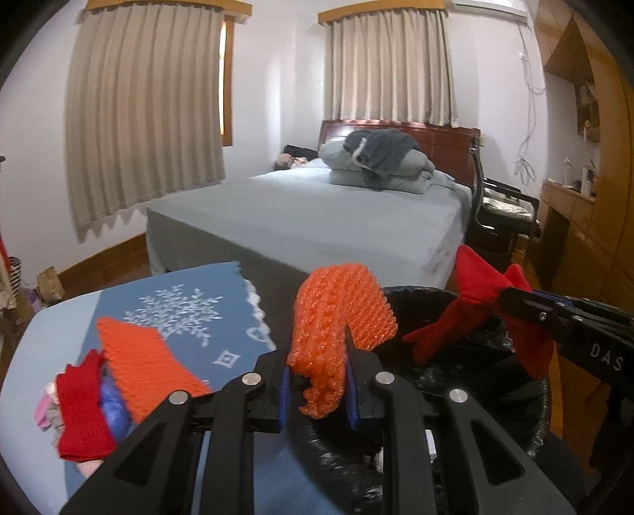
distance from camera to point column 164, row 201: 1313 millimeters
camera range to point column 195, row 286: 410 millimeters
point column 312, row 186 camera depth: 1488 millimeters
point column 223, row 394 z distance from camera: 67 millimeters
point column 200, row 193 depth value: 1371 millimeters
point column 338, row 239 compared to point column 186, row 319, nearer: Point column 186, row 319
